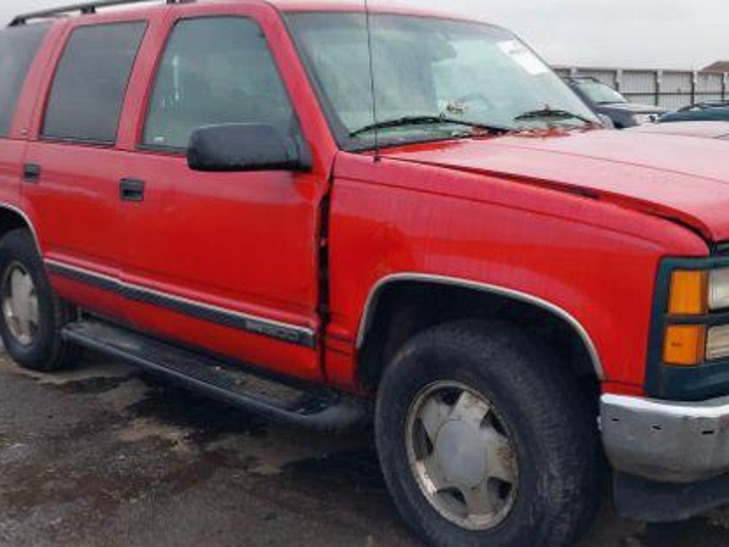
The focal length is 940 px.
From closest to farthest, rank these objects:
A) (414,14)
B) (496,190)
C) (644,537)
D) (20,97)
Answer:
(496,190) → (644,537) → (414,14) → (20,97)

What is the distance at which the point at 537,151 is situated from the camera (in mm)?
3221

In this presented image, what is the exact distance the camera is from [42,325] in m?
5.24

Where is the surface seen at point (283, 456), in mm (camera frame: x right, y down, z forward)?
(-351, 794, 4123)

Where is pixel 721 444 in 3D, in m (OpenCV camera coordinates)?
(0.95, 0.45, 2.45)

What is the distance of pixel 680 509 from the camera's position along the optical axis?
263 cm

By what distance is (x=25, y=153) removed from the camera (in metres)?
4.92

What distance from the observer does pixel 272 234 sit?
11.3 feet

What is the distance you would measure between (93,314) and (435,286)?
2.43m

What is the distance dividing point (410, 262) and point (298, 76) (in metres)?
0.93

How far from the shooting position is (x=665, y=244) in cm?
244

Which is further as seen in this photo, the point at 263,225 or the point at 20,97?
the point at 20,97

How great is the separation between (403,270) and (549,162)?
1.94ft

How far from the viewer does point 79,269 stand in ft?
15.2

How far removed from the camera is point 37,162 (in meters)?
4.80

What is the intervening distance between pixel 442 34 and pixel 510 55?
1.27ft

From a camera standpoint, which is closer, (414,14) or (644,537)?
(644,537)

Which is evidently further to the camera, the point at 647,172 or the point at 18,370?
the point at 18,370

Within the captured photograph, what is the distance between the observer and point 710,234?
2.45m

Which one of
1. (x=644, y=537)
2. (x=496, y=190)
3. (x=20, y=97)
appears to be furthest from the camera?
(x=20, y=97)

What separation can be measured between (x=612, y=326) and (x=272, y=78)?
1.73 meters

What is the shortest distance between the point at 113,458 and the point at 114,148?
4.47 ft

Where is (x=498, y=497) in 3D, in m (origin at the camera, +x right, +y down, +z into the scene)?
(0.43, 0.72, 3.03)
